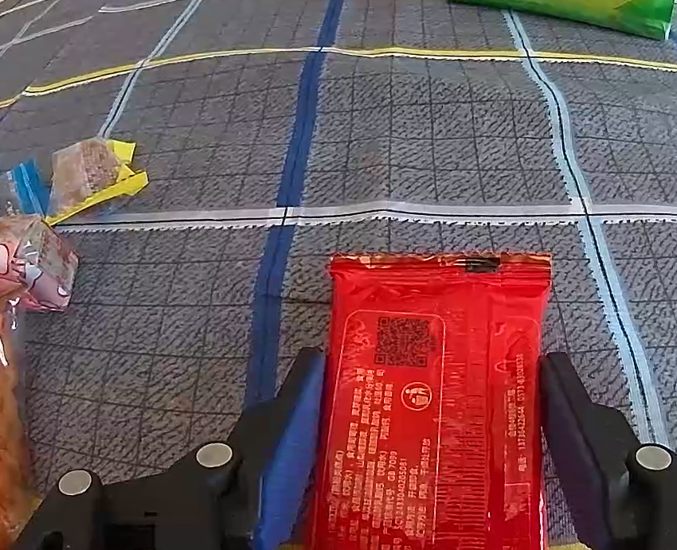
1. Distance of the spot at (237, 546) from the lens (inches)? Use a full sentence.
Seen from the camera, the spot at (237, 546) lies at a depth of 2.6 inches.
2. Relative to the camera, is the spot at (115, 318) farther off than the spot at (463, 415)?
Yes
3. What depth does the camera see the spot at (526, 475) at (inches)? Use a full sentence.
The spot at (526, 475) is at a depth of 3.6 inches.
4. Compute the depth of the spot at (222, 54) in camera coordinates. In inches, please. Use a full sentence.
The spot at (222, 54) appears at a camera distance of 9.5 inches.
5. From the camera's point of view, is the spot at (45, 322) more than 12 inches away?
No
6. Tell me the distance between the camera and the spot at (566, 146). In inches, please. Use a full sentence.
From the lens, the spot at (566, 146) is about 6.7 inches away.
